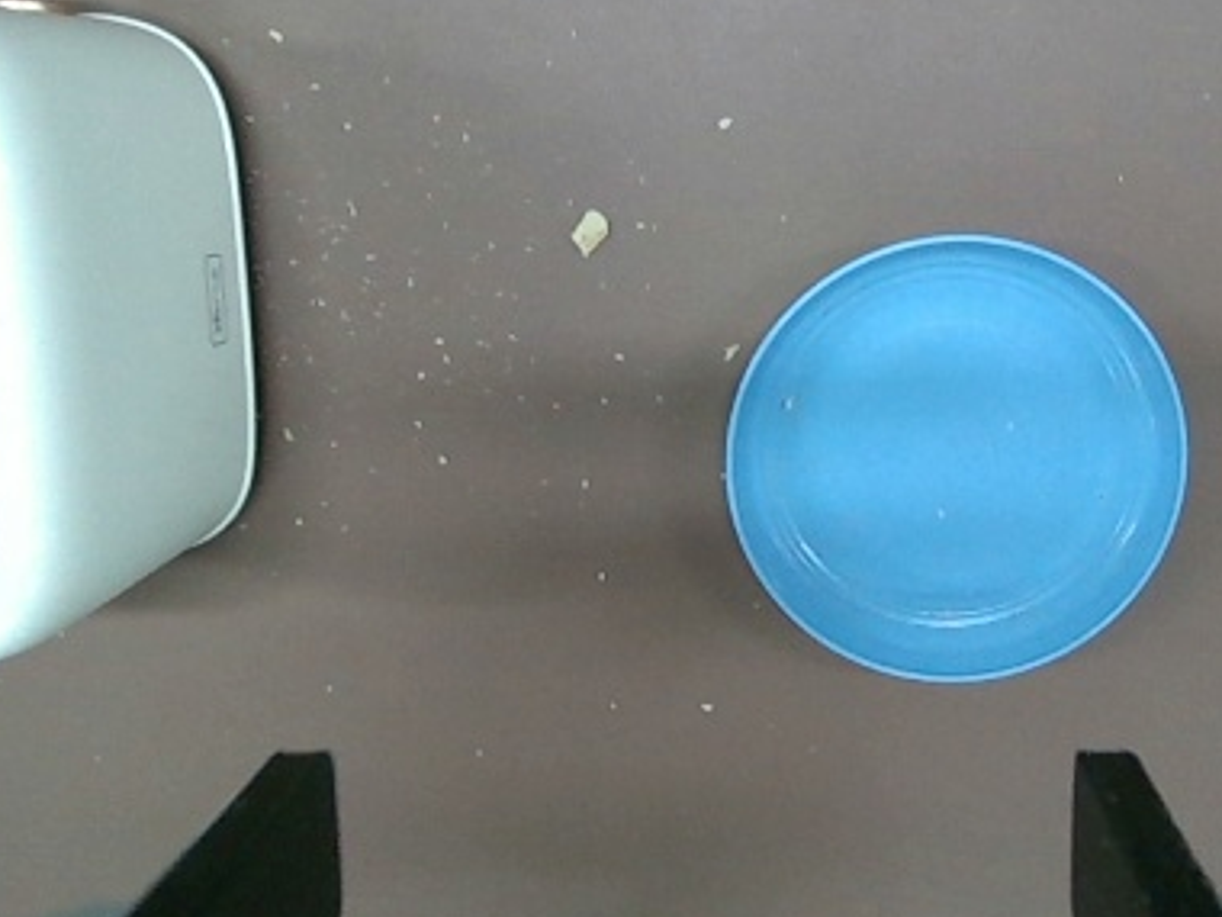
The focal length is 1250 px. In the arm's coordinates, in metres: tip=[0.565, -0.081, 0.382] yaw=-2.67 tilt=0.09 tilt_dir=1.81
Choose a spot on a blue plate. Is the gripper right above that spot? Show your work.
Blue plate: pixel (959, 419)
Going straight down, the gripper lands at: (783, 291)
Offset right in the image ≈ 0.077 m
Offset up in the image ≈ -0.058 m
Image right, in the arm's axes = (cos(yaw), sin(yaw)) = (cos(-2.67), sin(-2.67)) = (-0.891, -0.454)
Image up, in the arm's axes = (-sin(yaw), cos(yaw)) = (0.454, -0.891)
Move = offset right × image right + offset up × image up = 0.077 × (-0.891, -0.454) + (-0.058) × (0.454, -0.891) = (-0.095, 0.017) m
Goal = tip + move = (0.565, -0.081) + (-0.095, 0.017) = (0.470, -0.064) m
Distance to move = √((-0.095)² + 0.017²) = 0.097 m
Lined up (within 0.02 m)? 0.097 ≥ 0.02, so no
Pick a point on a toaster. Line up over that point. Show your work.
Toaster: pixel (1, 181)
Going straight down, the gripper lands at: (783, 291)
Offset right in the image ≈ -0.239 m
Offset up in the image ≈ 0.067 m
Image right, in the arm's axes = (cos(yaw), sin(yaw)) = (cos(-2.67), sin(-2.67)) = (-0.891, -0.454)
Image up, in the arm's axes = (-sin(yaw), cos(yaw)) = (0.454, -0.891)
Move = offset right × image right + offset up × image up = -0.239 × (-0.891, -0.454) + 0.067 × (0.454, -0.891) = (0.243, 0.049) m
Goal = tip + move = (0.565, -0.081) + (0.243, 0.049) = (0.808, -0.032) m
Distance to move = √(0.243² + 0.049²) = 0.248 m
Already lined up (within 0.02 m)? 0.248 ≥ 0.02, so no
